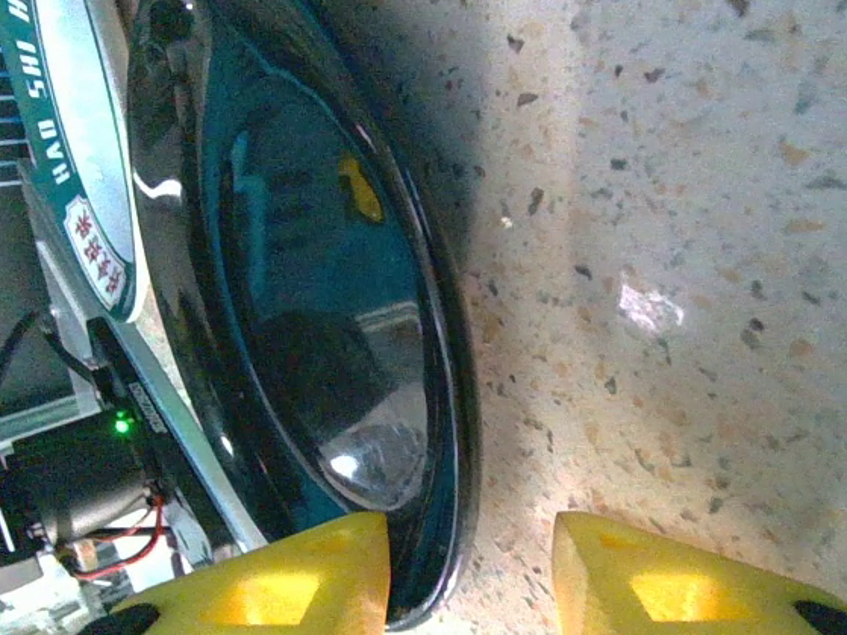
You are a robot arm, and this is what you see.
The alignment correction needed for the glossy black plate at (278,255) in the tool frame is 4.4 cm to the left and 2.5 cm up.
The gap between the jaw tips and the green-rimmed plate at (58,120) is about 30.0 cm.
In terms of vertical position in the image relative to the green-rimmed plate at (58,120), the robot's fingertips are further down.
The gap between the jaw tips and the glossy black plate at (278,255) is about 8.0 cm.
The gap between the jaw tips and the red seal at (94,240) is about 26.6 cm.
